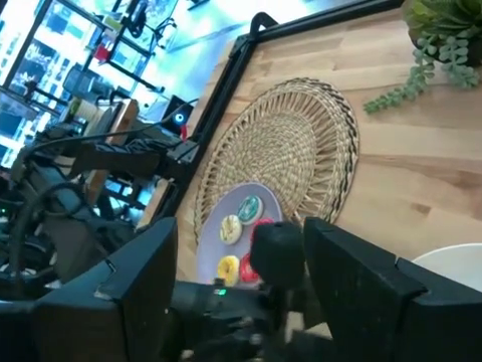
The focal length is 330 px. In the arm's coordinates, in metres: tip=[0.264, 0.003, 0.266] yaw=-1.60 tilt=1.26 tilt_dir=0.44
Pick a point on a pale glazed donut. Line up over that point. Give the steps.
Pale glazed donut: pixel (230, 225)
Going straight down, the gripper lands: right of the picture
Error right in the picture ≈ -0.303 m
Error up in the picture ≈ 0.220 m
Picture right, in the arm's axes = (cos(yaw), sin(yaw)) = (cos(-1.60), sin(-1.60)) = (-0.029, -1.000)
Picture up, in the arm's axes = (-sin(yaw), cos(yaw)) = (1.000, -0.029)
Move = error right × picture right + error up × picture up = -0.303 × (-0.029, -1.000) + 0.220 × (1.000, -0.029) = (0.229, 0.297) m
New position = tip + move = (0.264, 0.003) + (0.229, 0.297) = (0.493, 0.300) m
Distance to move = √(0.229² + 0.297²) = 0.375 m
Lined up before the move (within 0.02 m)? 0.375 ≥ 0.02, so no
